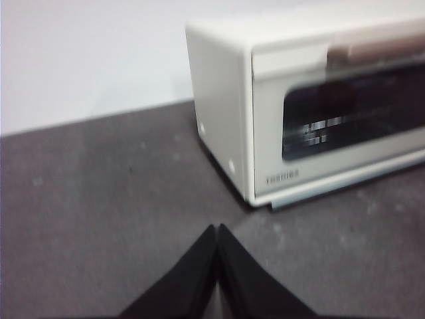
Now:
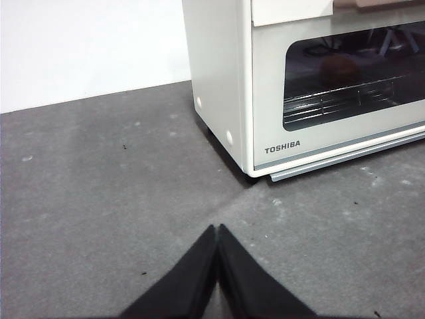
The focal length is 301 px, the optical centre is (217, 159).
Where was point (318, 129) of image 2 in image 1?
[315, 158]
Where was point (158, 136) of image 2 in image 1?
[163, 159]
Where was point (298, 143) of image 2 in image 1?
[297, 173]
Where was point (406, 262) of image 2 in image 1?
[398, 289]
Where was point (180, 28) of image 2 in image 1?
[183, 51]
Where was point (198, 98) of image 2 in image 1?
[202, 124]
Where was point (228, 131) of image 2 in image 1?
[230, 161]
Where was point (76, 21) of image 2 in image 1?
[84, 46]
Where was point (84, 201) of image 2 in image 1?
[94, 226]
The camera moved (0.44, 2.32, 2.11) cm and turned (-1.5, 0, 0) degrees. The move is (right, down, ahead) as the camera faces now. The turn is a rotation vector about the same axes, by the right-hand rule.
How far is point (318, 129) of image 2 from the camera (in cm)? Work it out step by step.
Match in image 1: (315, 158)
Lens distortion: small
With the camera's turn undone = (315, 158) rotated by (1.5, 0, 0) degrees = (315, 150)
Disparity in y = 150 − 129 = 21 px
Pixels from centre = 150 − 159 = -9 px
Depth = (focal length × move down − pixels from centre × move ahead) / disparity = (301 × 2.32 − (-9) × 2.11) / 21 = (698.32 − (-18.99)) / 21 = 717.31 / 21 = 34.2 cm
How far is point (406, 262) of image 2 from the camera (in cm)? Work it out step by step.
Match in image 1: (398, 289)
Lens distortion: small
With the camera's turn undone = (398, 289) rotated by (1.5, 0, 0) degrees = (396, 280)
Disparity in y = 280 − 262 = 18 px
Pixels from centre = 280 − 159 = 121 px
Depth = (focal length × move down − pixels from centre × move ahead) / disparity = (301 × 2.32 − 121 × 2.11) / 18 = (698.32 − 255.31) / 18 = 443.01 / 18 = 24.6 cm
